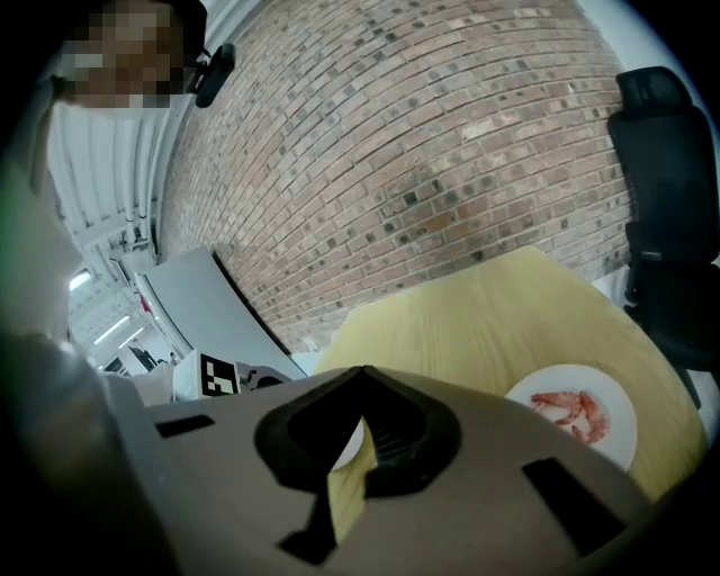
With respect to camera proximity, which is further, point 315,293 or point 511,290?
point 315,293

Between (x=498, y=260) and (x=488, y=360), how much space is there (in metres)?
0.308

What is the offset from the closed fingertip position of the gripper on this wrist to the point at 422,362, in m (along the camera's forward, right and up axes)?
(0.156, 0.106, -0.085)

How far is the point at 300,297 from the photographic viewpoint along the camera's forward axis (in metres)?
0.983

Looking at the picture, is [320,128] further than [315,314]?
No

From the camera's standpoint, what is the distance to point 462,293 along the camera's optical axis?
1.187ft

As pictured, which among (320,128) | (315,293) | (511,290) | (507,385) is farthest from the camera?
(315,293)

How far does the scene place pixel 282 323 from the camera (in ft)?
3.891

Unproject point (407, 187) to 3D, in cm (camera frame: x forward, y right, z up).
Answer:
(54.5, 15.4, 33.5)

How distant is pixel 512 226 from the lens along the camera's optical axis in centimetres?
48.0

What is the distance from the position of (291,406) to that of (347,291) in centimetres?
79.6

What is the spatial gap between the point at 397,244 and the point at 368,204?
196 mm

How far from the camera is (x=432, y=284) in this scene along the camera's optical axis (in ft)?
1.567

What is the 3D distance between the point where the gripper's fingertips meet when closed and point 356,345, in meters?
0.322

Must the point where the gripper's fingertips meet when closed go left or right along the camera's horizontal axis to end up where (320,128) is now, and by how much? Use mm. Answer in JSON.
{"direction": "left", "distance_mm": 165}

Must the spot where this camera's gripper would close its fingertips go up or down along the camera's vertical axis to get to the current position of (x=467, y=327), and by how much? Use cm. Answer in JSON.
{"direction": "down", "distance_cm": 3.0}

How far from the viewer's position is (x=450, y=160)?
456 millimetres

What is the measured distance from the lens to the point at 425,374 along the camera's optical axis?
0.786 ft

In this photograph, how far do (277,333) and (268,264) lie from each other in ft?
2.180

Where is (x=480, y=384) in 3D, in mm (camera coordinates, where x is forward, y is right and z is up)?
(175, 152, -134)

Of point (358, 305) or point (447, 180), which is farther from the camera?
point (358, 305)

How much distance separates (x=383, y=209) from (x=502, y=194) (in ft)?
1.429

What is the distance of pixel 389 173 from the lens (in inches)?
21.22

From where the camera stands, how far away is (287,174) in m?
0.641

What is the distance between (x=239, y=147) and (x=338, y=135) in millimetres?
583

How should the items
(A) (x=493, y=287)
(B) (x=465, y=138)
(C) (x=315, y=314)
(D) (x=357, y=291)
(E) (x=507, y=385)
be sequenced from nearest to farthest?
(E) (x=507, y=385), (A) (x=493, y=287), (B) (x=465, y=138), (D) (x=357, y=291), (C) (x=315, y=314)

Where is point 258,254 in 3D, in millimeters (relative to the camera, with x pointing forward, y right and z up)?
(927, -647, 164)
